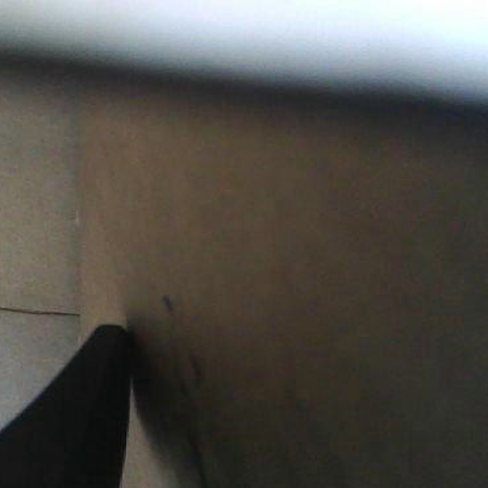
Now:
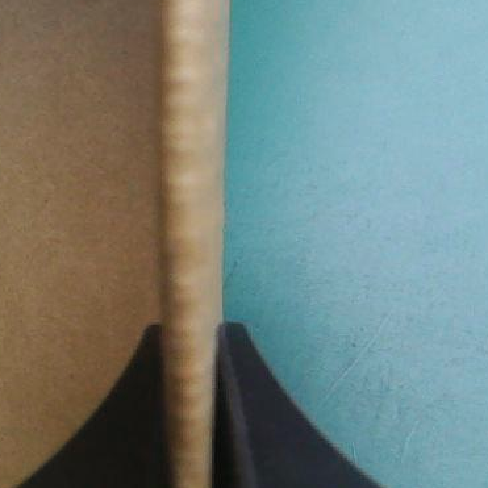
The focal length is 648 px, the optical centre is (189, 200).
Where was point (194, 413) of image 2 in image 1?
moved
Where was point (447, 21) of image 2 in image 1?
out of view
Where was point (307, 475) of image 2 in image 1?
on the gripper
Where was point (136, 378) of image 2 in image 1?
on the gripper
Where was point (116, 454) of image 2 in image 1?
on the gripper
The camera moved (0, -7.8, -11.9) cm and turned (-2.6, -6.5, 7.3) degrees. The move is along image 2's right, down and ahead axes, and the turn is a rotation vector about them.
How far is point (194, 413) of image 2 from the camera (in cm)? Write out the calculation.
Match in image 1: it moved, so can't triangulate
Depth by eye ≈ 8.5 cm
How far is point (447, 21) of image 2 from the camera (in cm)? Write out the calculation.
Match in image 1: out of view, so can't triangulate
Depth by eye ≈ 42.5 cm
